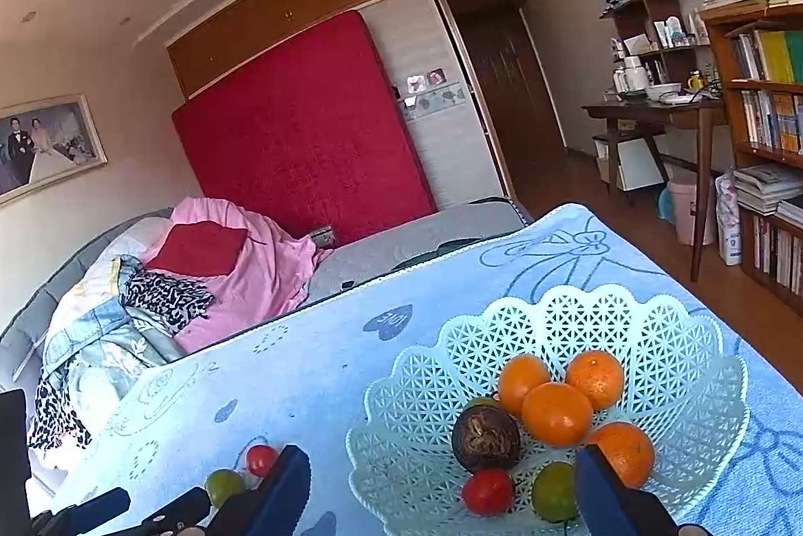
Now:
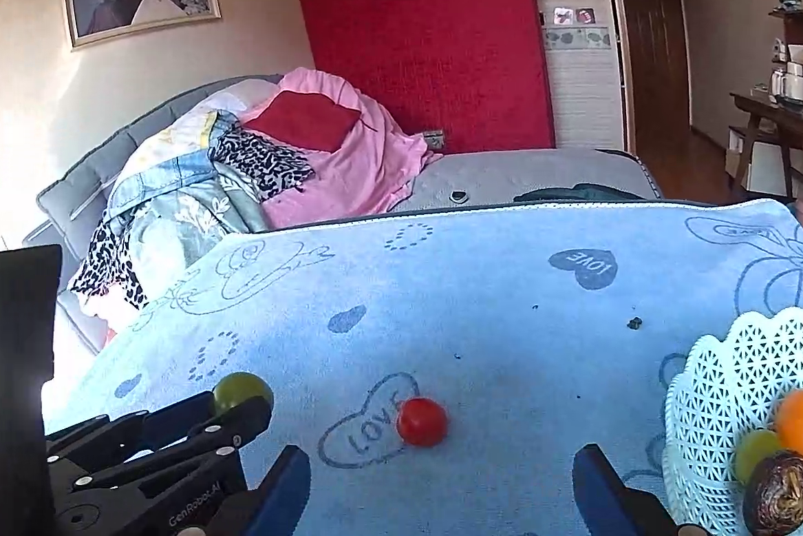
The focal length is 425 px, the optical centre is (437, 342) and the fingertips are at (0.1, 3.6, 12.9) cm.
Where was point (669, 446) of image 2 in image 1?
[381, 429]
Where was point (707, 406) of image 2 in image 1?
[427, 395]
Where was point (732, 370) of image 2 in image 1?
[451, 363]
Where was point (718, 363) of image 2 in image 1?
[432, 362]
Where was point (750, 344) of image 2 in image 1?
[465, 339]
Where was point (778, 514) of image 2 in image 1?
[474, 452]
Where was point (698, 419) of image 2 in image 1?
[416, 405]
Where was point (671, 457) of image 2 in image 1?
[385, 436]
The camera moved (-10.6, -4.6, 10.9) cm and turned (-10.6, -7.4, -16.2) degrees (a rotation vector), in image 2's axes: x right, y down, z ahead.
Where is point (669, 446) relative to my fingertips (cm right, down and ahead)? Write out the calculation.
Match in image 1: (381, 429)
Lens distortion: too large to triangulate
Depth by eye ~ 14.5 cm
Right of the camera ~ 9.1 cm
Down from the camera ~ 4.1 cm
Offset = (right, down, depth) - fingertips = (9.1, 4.1, 14.5) - (0.1, 3.6, 12.9) = (9.0, 0.5, 1.6) cm
Would closing now pinch that exact spot? no
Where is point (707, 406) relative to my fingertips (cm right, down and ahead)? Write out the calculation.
Match in image 1: (427, 395)
Lens distortion: too large to triangulate
Depth by eye ~ 17.7 cm
Right of the camera ~ 13.3 cm
Down from the camera ~ 3.2 cm
Offset = (right, down, depth) - fingertips = (13.3, 3.2, 17.7) - (0.1, 3.6, 12.9) = (13.2, -0.4, 4.8) cm
Would closing now pinch that exact spot? no
